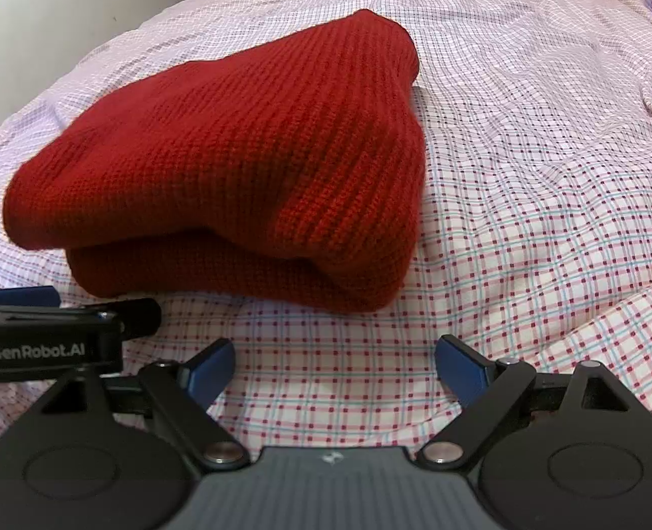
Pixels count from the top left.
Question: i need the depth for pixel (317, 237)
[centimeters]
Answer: ~11 cm.

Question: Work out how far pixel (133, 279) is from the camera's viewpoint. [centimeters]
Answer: ~15 cm.

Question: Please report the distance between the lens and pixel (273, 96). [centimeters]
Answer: ~11 cm.

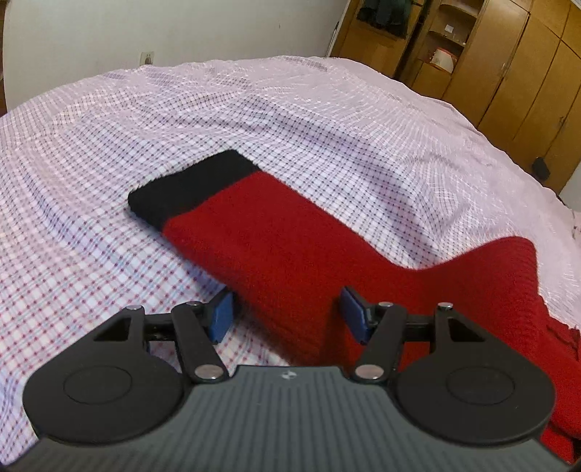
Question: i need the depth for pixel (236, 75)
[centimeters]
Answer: ~46 cm.

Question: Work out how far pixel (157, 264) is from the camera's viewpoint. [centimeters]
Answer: ~15 cm.

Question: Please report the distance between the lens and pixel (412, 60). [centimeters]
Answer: ~238 cm.

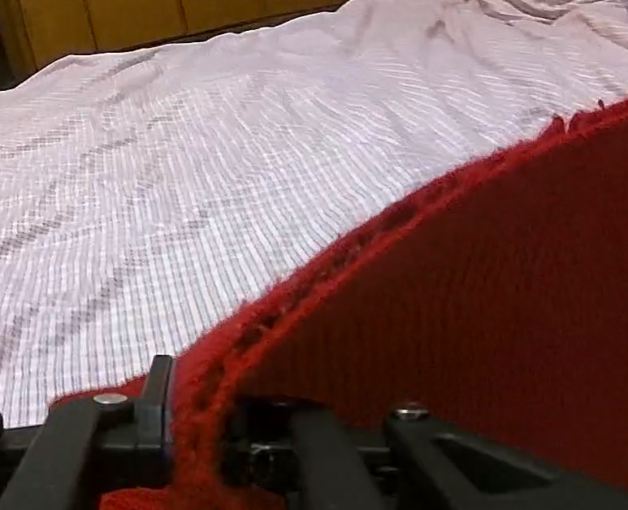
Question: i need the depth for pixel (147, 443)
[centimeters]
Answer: ~10 cm.

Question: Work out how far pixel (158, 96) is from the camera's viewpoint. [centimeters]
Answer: ~104 cm.

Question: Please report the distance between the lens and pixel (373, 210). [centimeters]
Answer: ~58 cm.

